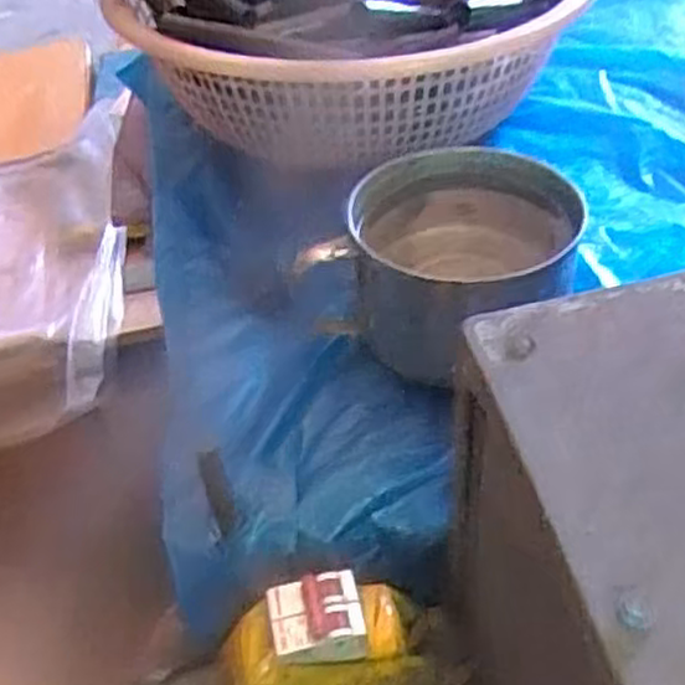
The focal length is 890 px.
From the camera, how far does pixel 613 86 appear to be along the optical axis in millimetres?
772

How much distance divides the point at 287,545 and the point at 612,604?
0.793ft

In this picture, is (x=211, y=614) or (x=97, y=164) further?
(x=97, y=164)

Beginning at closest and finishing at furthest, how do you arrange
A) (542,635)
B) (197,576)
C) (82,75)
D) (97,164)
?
(542,635)
(197,576)
(97,164)
(82,75)

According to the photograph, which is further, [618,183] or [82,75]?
[82,75]

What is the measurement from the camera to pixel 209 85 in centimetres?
65.5

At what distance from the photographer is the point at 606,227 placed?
2.008 feet

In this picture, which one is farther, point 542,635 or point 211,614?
point 211,614

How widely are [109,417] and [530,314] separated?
944 mm

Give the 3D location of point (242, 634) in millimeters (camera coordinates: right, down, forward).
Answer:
(-51, 149, 466)

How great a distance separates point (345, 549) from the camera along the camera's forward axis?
0.48 metres

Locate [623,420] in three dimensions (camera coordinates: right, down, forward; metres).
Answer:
(0.099, 0.027, 0.315)

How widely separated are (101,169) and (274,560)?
99.4 cm

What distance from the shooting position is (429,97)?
0.63 metres

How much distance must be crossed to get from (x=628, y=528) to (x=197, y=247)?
0.45m

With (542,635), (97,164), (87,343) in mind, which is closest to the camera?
(542,635)

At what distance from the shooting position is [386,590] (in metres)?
0.48

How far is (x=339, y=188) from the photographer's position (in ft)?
2.19

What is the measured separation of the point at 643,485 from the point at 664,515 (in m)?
0.01

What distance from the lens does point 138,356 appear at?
119.5cm

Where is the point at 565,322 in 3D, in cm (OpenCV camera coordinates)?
(8.7, -0.8, 34.7)

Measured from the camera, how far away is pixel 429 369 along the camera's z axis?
53.2cm

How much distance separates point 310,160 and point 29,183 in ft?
2.80
